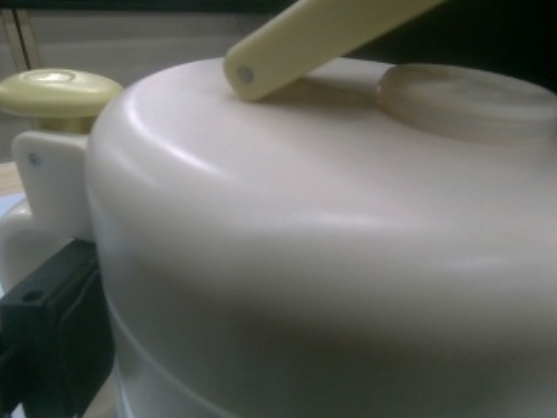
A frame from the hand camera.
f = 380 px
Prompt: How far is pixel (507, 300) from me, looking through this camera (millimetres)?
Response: 40

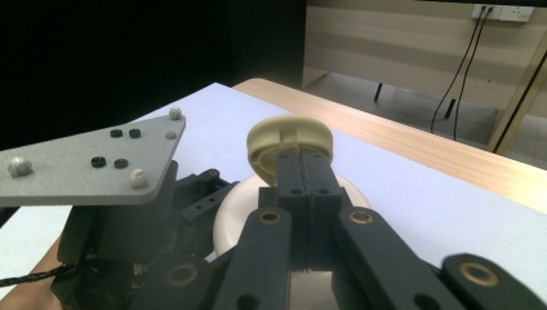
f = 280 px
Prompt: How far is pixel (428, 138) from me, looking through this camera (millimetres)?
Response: 394

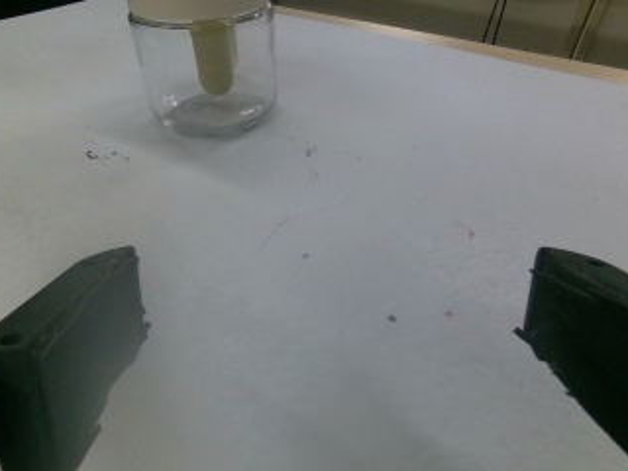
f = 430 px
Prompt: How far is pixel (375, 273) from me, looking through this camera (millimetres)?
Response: 180

